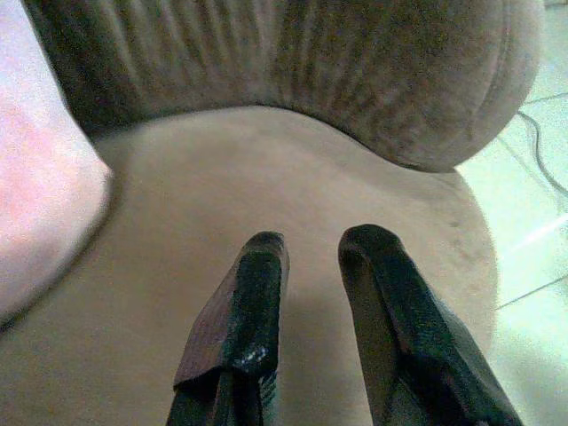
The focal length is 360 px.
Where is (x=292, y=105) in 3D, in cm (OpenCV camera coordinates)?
(1.1, -16.1, 54.1)

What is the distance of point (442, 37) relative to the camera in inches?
15.65

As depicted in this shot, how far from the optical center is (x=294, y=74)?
1.657ft

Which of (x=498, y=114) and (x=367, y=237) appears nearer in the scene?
(x=367, y=237)

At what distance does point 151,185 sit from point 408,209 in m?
0.318

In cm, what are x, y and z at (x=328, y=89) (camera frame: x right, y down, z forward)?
(6.0, -17.1, 50.0)

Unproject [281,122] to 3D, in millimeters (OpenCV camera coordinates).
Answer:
(-5, -132, 528)

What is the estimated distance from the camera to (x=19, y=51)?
27.2 cm

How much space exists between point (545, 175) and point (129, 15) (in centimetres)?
113.1

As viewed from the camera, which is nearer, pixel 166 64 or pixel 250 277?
pixel 250 277

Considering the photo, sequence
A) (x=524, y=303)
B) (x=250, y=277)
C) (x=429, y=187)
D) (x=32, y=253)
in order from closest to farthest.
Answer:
(x=250, y=277) < (x=32, y=253) < (x=429, y=187) < (x=524, y=303)

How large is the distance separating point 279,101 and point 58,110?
30.3cm

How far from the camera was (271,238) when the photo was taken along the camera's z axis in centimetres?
9.5

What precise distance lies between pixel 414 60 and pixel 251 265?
425mm

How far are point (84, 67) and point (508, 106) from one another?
19.08 inches

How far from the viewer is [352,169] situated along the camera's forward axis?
490mm

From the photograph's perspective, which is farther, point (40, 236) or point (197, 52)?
point (197, 52)

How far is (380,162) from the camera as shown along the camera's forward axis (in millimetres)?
510

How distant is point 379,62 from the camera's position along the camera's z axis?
44.4cm

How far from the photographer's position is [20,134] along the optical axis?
279mm

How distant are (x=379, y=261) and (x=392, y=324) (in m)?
0.017

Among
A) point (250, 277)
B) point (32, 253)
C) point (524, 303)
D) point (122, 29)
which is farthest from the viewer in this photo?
point (524, 303)

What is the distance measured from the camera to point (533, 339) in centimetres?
79.2
